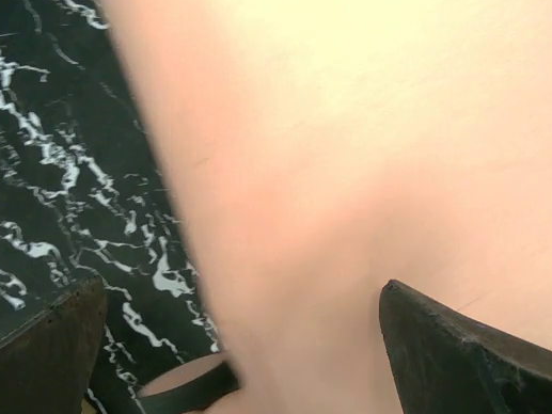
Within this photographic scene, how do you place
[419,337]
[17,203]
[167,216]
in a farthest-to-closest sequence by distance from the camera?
[17,203]
[167,216]
[419,337]

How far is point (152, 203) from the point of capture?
0.416 m

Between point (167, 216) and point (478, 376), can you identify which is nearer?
point (478, 376)

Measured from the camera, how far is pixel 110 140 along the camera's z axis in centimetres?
42.3

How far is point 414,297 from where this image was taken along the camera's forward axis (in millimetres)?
125

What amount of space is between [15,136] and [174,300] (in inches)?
8.94

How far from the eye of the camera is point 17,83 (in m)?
0.439

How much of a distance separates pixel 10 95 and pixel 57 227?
13.9cm

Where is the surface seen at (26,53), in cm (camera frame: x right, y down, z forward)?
(-24.2, -14.8, 43.7)

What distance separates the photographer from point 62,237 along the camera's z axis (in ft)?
1.421

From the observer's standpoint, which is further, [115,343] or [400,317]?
[115,343]

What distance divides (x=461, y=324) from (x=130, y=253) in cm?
36.4

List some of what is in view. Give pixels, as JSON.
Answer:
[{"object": "blurred shell", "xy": [401, 130]}, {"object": "wheel", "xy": [193, 388]}]

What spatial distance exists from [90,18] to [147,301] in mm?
268

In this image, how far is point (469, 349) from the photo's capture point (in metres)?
0.091

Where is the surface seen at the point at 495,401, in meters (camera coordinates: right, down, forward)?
(0.038, 0.034, 0.081)

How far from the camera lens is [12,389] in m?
0.086

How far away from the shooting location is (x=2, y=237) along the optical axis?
445 mm
